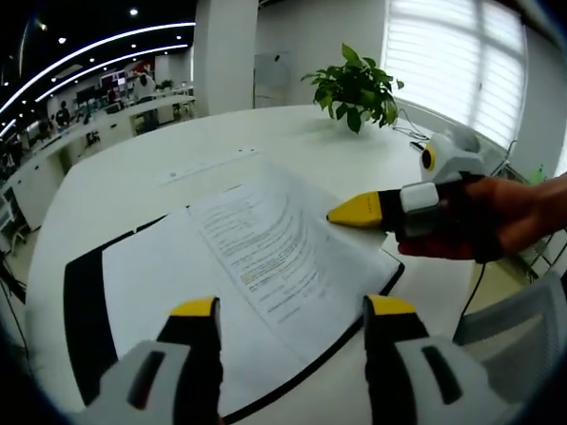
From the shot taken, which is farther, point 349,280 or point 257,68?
point 257,68

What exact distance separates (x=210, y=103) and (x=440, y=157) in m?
2.852

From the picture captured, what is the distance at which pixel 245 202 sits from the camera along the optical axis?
0.340 metres

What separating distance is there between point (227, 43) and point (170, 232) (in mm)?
2842

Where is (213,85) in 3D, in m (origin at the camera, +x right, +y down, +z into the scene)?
(-0.960, -1.700, 2.182)

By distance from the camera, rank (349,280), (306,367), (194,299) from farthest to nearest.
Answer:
(349,280) > (194,299) > (306,367)

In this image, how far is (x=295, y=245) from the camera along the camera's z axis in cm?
26.9

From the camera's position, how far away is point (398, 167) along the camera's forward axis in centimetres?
52.7

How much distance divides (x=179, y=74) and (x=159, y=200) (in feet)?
24.694

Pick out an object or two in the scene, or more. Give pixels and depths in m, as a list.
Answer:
- potted plant [356,87]: 0.617 m
- pages [260,254]: 0.255 m

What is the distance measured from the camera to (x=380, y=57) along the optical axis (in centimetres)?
159.1

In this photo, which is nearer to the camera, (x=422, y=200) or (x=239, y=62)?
(x=422, y=200)

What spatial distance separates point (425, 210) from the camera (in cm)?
12.9

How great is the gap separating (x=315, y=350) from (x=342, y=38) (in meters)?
2.903

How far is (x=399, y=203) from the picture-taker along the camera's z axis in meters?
0.144

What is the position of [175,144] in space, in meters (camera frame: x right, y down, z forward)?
(-0.378, -0.234, 0.595)

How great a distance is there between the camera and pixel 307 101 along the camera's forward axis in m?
2.583

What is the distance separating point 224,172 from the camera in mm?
437
